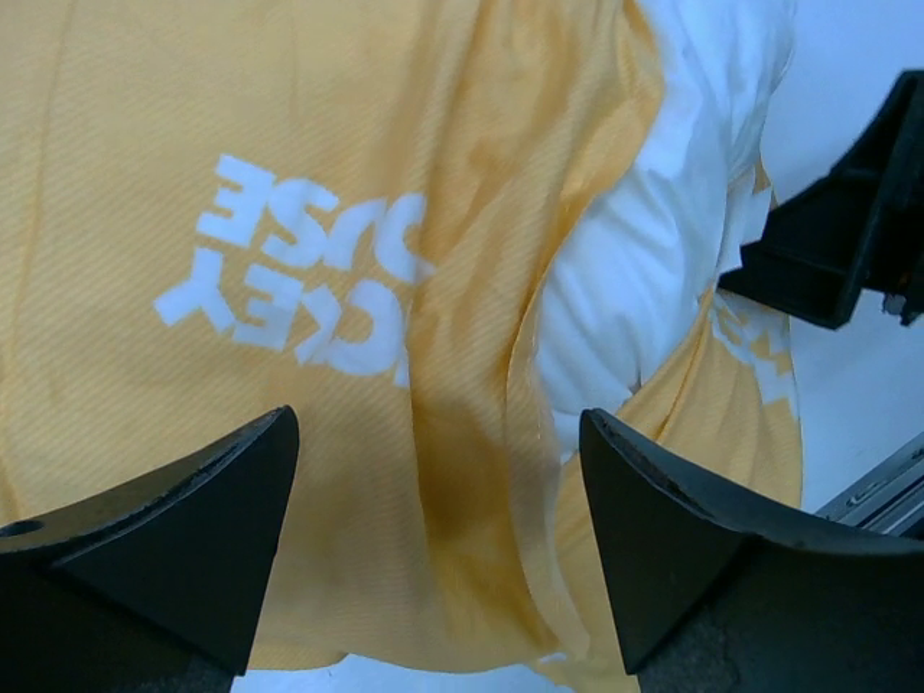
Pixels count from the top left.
- hey which is nearer the gripper tips, the pillow at [650, 260] or the white lettering at [279, 309]?
- The white lettering.
